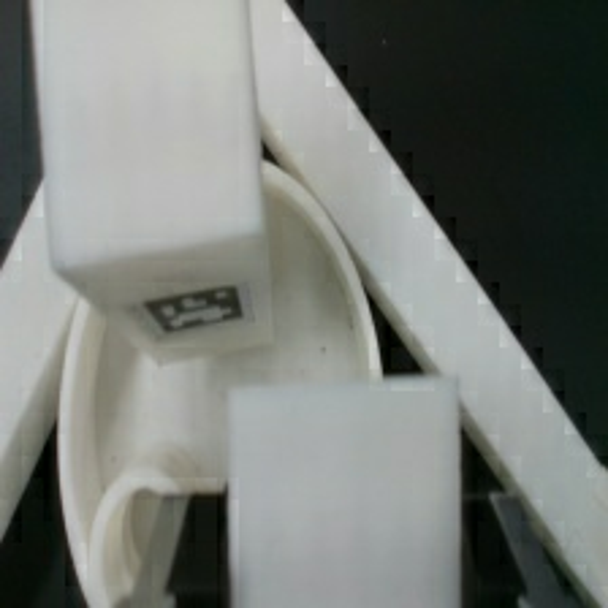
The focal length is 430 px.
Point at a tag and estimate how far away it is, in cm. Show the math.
Position in the image: (196, 308)
Edges: (151, 317), (245, 301)
Apparent size = sqrt((245 - 151)^2 + (317 - 301)^2) = 95 px
Physical size: about 2.1 cm
Depth = focal length * physical size / apparent size = 430 * 2.1 / 95 = 9.5 cm
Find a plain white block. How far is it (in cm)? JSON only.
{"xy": [340, 495], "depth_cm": 7.4}
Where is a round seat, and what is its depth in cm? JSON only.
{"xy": [305, 340], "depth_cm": 15.5}
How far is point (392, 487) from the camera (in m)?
0.074
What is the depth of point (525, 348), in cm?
17.0
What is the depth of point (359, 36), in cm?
16.4
